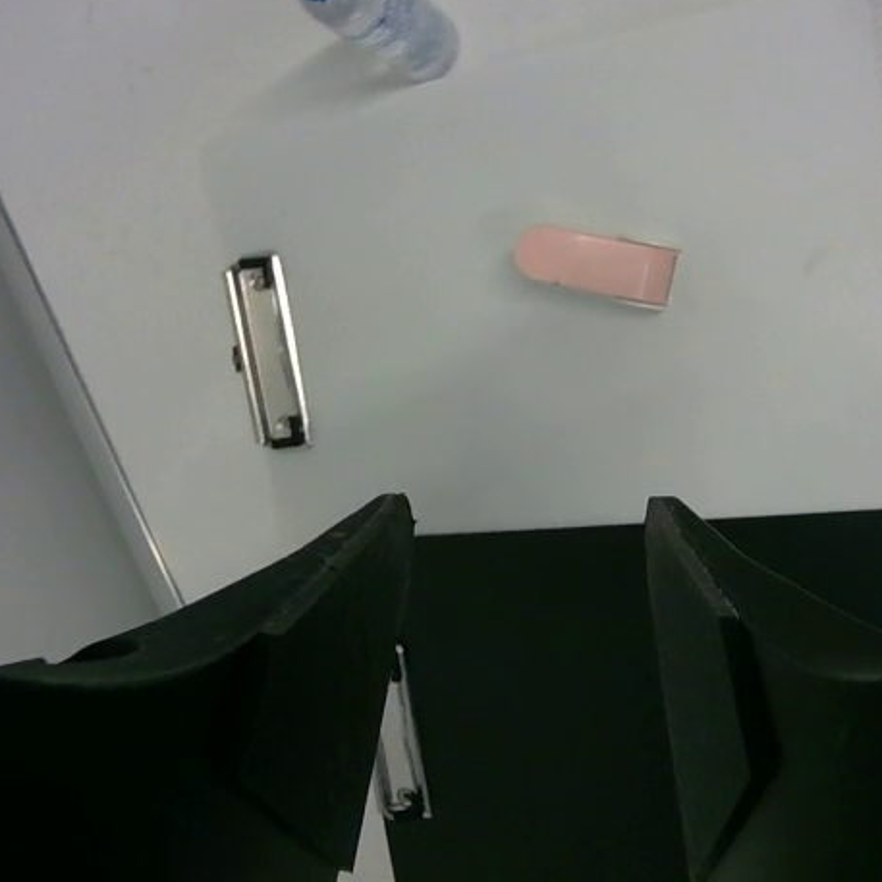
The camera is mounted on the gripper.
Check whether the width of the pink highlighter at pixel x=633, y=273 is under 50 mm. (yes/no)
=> yes
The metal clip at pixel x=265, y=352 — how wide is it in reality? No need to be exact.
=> 31 mm
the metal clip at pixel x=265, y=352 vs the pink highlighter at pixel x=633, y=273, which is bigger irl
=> the metal clip
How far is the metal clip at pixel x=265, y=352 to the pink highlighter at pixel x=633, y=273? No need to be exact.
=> 195 mm
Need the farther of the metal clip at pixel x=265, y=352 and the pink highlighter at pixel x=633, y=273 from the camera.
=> the metal clip
